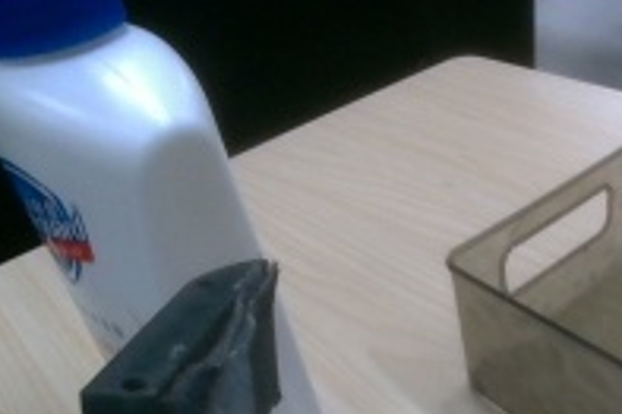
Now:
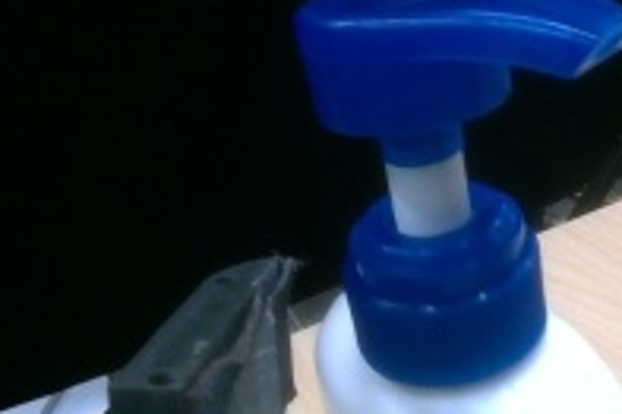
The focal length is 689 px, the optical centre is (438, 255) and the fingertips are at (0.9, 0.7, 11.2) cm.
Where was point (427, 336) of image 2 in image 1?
[8, 10]
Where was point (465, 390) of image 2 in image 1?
[58, 57]
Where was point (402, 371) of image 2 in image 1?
[7, 47]
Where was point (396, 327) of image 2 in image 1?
out of view
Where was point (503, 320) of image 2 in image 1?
[72, 0]
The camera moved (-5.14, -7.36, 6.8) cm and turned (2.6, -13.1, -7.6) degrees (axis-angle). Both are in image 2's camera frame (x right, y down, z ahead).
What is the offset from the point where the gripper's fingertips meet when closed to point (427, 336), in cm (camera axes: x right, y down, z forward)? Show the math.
In image 1: (8, 10)
Lens distortion: small
With the camera's turn undone = (8, 10) rotated by (-2.6, 13.1, 7.6) degrees = (235, 28)
Disparity in y = 28 - 336 = -308 px
Pixels from centre = 28 - 255 = -227 px
Depth = (focal length * move down - pixels from centre * move ahead) / disparity = (689 * (-7.36) - (-227) * 6.8) / (-308) = (-5071.04 - (-1543.6)) / (-308) = -3527.44 / (-308) = 11.5 cm
Right of the camera = (x - centre x) * depth / focal length = (427 - 438) * 11.5 / 689 = -0.2 cm
Down from the camera = (y - centre y) * depth / focal length = (336 - 255) * 11.5 / 689 = 1.4 cm
From the fingertips = (right, down, depth) - fingertips = (-0.2, 1.4, 11.5) - (0.9, 0.7, 11.2) = (-1.1, 0.7, 0.3) cm
Is that point where the fingertips would close? yes
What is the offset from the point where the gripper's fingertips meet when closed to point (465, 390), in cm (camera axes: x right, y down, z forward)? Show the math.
In image 1: (58, 57)
Lens distortion: small
With the camera's turn undone = (58, 57) rotated by (-2.6, 13.1, 7.6) degrees = (270, 72)
Disparity in y = 72 - 390 = -318 px
Pixels from centre = 72 - 255 = -183 px
Depth = (focal length * move down - pixels from centre * move ahead) / disparity = (689 * (-7.36) - (-183) * 6.8) / (-318) = (-5071.04 - (-1244.4)) / (-318) = -3826.64 / (-318) = 12.0 cm
Right of the camera = (x - centre x) * depth / focal length = (465 - 438) * 12.0 / 689 = 0.5 cm
Down from the camera = (y - centre y) * depth / focal length = (390 - 255) * 12.0 / 689 = 2.4 cm
From the fingertips = (right, down, depth) - fingertips = (0.5, 2.4, 12.0) - (0.9, 0.7, 11.2) = (-0.4, 1.7, 0.8) cm
Is that point where the fingertips would close? no
